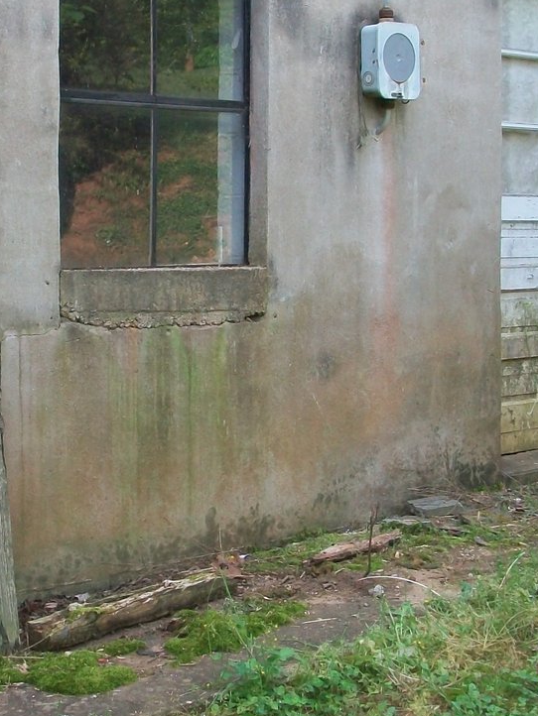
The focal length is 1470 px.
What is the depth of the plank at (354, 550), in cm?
460.6
